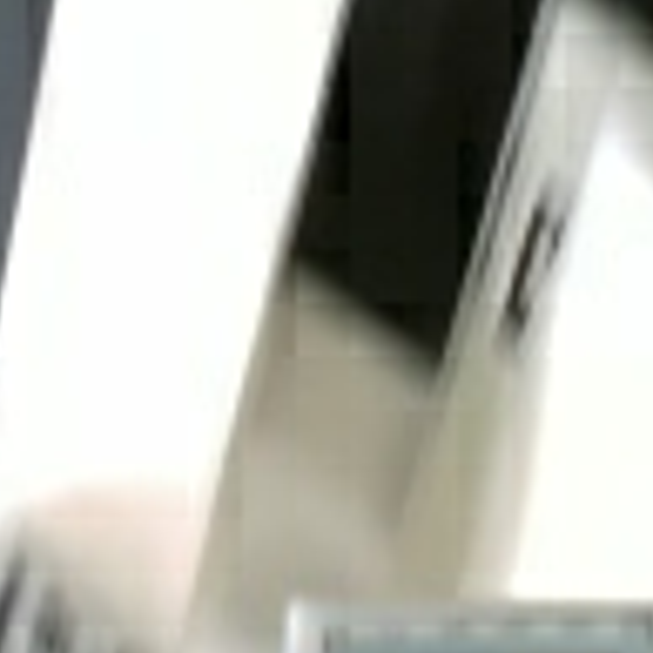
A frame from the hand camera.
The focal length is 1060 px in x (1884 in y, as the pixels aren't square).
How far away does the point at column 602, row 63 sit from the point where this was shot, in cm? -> 20 centimetres
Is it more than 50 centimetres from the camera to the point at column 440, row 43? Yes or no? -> no
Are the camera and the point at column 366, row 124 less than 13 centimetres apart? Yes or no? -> no
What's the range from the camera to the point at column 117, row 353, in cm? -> 14 centimetres
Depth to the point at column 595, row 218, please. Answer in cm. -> 14 centimetres
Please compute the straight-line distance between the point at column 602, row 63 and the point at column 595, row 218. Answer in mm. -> 65 millimetres
